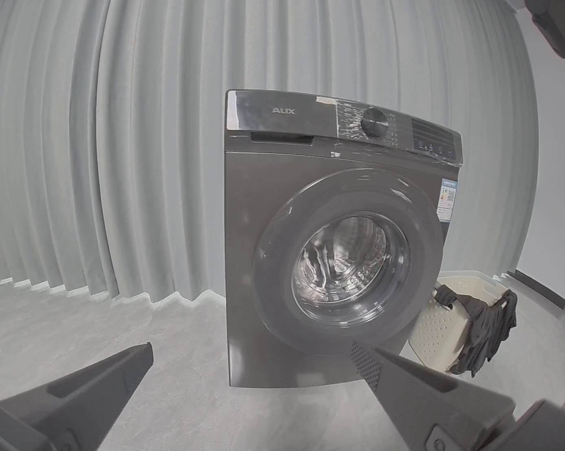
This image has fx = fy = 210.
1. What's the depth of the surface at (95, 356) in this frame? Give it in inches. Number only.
21.1
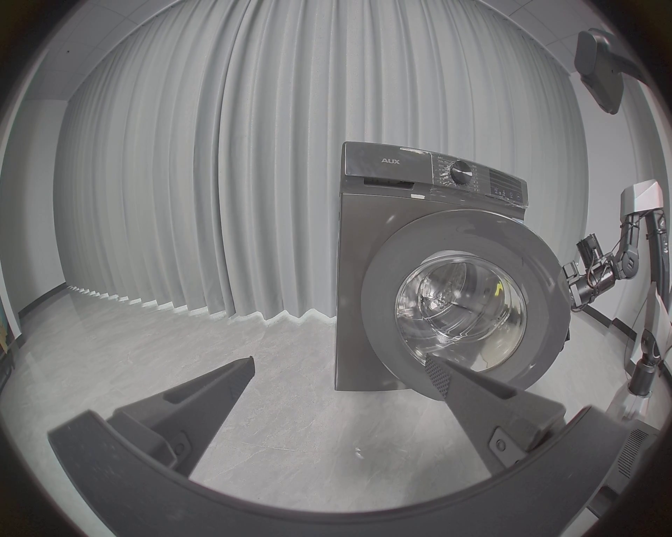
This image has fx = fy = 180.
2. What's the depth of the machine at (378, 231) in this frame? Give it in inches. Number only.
17.1
